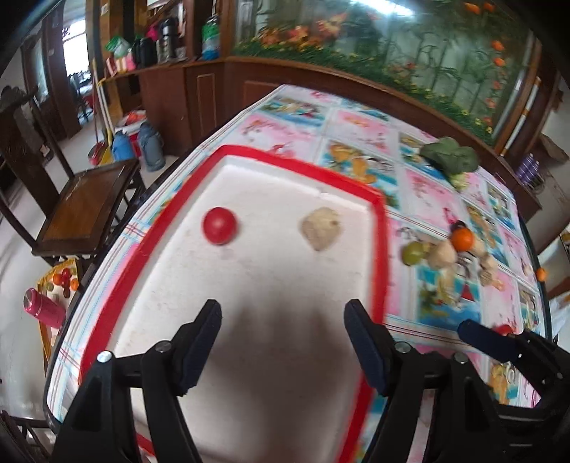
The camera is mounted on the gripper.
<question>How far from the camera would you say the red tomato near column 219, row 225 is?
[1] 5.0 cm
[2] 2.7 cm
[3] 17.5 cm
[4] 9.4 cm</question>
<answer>[3]</answer>
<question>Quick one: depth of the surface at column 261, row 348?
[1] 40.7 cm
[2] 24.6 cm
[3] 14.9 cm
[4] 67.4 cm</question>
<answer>[3]</answer>
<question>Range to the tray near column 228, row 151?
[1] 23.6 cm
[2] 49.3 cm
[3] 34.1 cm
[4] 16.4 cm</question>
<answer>[1]</answer>
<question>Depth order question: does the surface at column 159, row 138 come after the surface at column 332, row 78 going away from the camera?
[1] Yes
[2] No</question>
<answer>[1]</answer>
